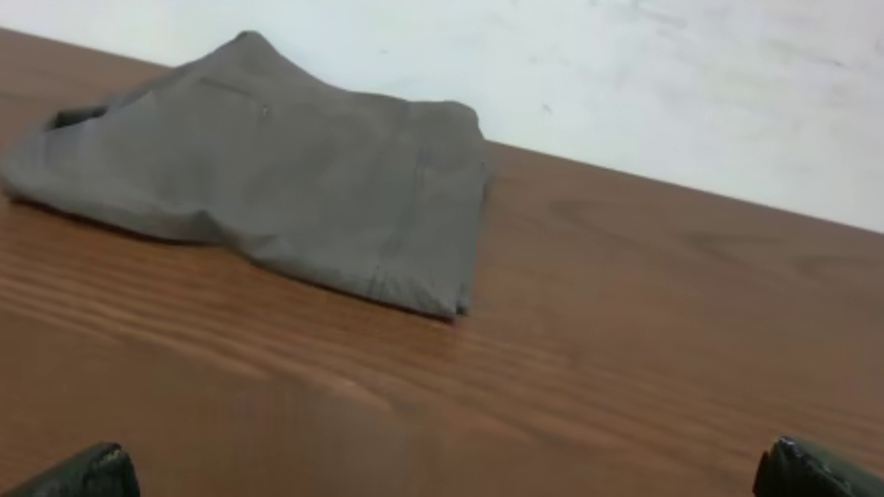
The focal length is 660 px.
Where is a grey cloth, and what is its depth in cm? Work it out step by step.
Pixel: (248, 159)
Endpoints: (100, 105), (478, 213)
Size in the image = √((478 − 100)² + (213 − 105)²) = 393 px
Actual size ≈ 25.6 cm
Depth = focal length × actual size / size in the image = 660 × 25.6 / 393 = 43.0 cm
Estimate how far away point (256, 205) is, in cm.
39.7
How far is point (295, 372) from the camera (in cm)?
32.9
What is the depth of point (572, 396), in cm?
35.2
